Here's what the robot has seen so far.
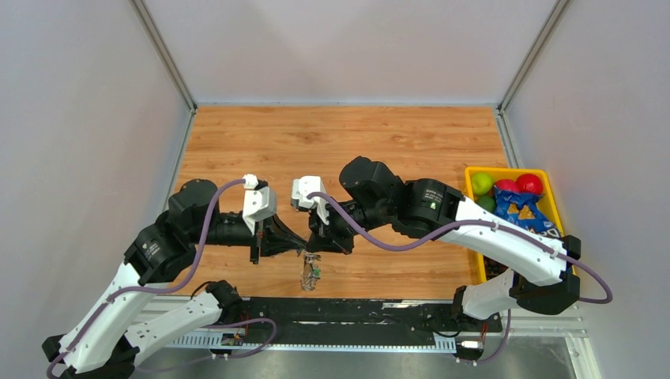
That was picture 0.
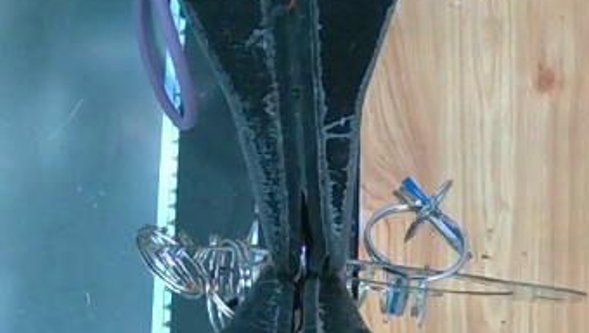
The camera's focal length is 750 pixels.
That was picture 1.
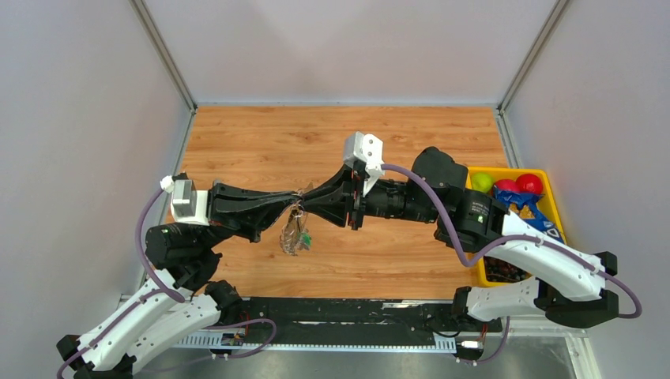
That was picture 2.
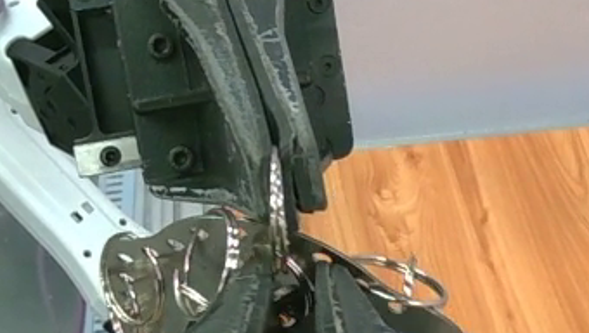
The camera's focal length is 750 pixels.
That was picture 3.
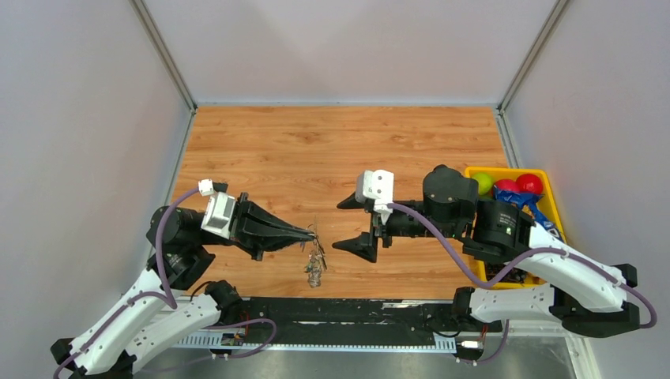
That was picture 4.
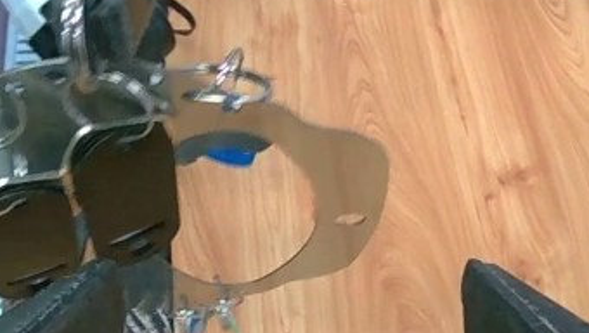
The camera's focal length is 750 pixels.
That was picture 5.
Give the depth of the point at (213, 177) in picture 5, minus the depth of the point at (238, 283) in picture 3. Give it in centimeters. 46.4 centimetres
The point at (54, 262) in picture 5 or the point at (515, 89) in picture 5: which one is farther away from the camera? the point at (515, 89) in picture 5
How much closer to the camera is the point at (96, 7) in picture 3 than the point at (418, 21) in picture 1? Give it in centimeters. 28.5 centimetres
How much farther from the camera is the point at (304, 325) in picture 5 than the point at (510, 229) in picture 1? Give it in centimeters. 8.8 centimetres
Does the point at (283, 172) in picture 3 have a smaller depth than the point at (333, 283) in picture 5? yes
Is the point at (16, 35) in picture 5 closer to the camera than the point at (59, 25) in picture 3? no
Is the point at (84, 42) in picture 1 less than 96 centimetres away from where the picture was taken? yes
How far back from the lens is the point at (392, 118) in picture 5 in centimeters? 63.5 centimetres
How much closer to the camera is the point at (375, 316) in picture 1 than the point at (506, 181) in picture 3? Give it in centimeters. 31.6 centimetres
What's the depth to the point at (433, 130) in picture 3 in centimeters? 88.2 centimetres
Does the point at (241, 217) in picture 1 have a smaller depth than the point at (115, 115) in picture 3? no
